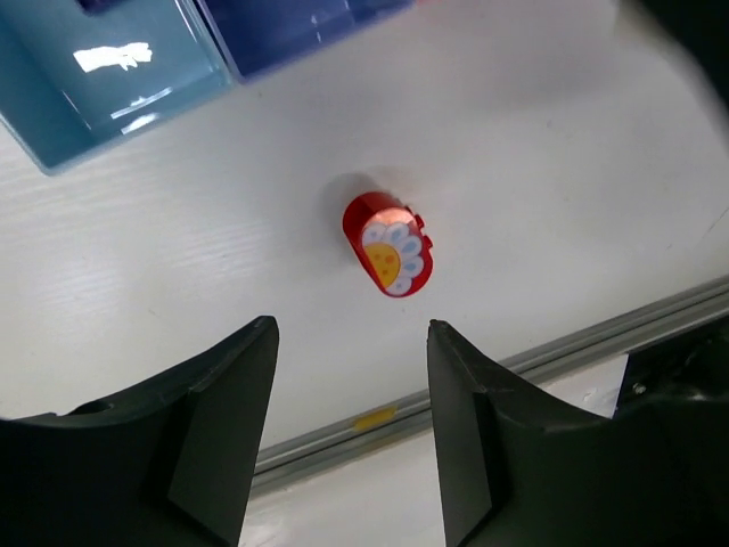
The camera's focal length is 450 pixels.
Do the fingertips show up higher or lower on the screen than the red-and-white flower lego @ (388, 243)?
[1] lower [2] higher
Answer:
1
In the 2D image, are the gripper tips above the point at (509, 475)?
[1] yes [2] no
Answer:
1
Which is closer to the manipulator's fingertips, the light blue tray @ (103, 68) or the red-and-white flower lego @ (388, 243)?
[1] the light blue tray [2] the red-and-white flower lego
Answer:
2
